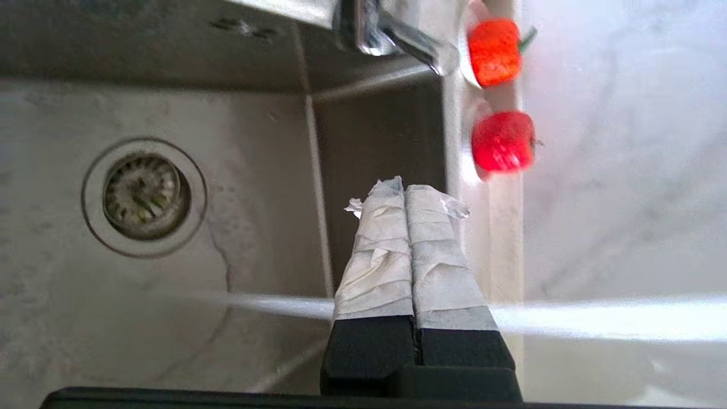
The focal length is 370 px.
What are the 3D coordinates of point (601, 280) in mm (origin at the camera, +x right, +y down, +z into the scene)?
(318, 98, 498)

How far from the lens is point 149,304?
0.361 meters

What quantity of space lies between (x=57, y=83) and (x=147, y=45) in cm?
10.5

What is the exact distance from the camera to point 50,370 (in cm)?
29.6

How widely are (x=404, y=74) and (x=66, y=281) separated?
0.406m

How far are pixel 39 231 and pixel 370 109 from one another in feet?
1.222

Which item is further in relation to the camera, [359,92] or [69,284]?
[359,92]

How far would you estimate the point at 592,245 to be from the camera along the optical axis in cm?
49.6

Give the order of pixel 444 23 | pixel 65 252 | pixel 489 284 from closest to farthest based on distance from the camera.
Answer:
pixel 65 252 → pixel 444 23 → pixel 489 284

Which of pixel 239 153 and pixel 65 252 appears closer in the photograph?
pixel 65 252

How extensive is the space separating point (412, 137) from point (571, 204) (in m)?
0.236

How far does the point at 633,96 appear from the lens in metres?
0.445

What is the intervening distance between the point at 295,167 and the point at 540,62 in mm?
363

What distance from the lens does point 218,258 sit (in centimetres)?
42.3

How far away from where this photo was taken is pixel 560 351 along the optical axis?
1.791ft

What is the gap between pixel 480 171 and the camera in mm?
487

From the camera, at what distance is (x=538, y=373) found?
1.874 ft

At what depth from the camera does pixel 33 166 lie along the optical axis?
0.284 m

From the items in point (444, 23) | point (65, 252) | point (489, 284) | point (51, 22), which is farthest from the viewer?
point (489, 284)

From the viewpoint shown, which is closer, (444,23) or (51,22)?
(51,22)

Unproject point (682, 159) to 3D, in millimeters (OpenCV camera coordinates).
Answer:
(369, -58, 429)

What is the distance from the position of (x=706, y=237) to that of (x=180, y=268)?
1.951 feet

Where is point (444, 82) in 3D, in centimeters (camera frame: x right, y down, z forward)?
(9.3, -15.3, 44.4)
